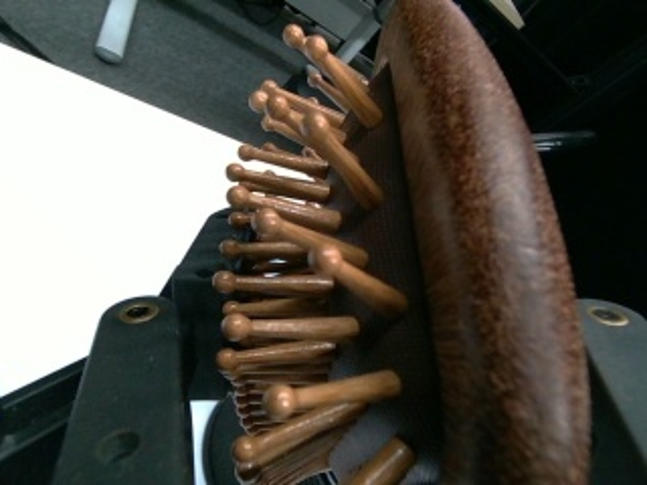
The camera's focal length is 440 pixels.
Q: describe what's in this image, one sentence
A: A close-up of a brown hairbrush with round-tipped pins between dark gripper fingers, with a white surface and grey carpet behind it.
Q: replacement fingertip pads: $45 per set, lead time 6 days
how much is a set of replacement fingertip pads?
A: $45 per set
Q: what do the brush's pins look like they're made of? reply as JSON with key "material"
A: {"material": "wood"}
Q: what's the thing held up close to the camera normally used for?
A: brushing hair
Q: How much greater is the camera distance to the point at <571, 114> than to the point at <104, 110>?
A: About 0.869m.
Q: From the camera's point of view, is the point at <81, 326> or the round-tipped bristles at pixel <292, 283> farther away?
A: The point at <81, 326>.
